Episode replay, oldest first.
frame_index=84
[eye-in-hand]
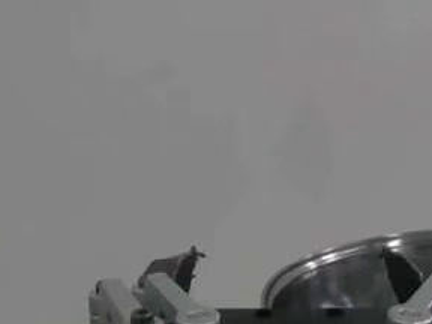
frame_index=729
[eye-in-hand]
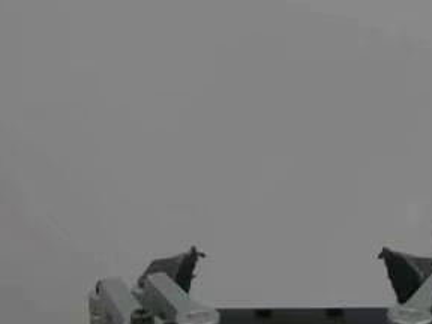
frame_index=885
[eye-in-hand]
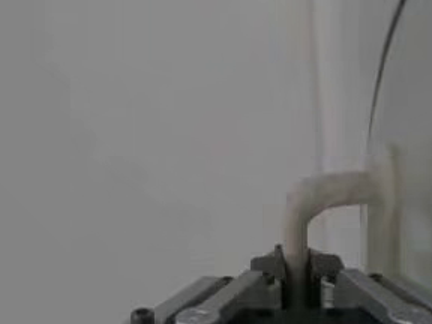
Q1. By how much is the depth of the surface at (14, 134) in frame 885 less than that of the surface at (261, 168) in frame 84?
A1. 108 millimetres.

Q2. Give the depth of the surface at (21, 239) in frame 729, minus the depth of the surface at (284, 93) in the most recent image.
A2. 127 millimetres.

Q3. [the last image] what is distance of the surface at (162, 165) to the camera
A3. 554 millimetres.

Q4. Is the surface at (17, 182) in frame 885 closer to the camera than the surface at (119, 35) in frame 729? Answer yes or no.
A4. Yes.

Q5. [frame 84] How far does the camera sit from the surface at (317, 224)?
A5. 664 millimetres.

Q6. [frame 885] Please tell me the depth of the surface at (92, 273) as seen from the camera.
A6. 553 millimetres.

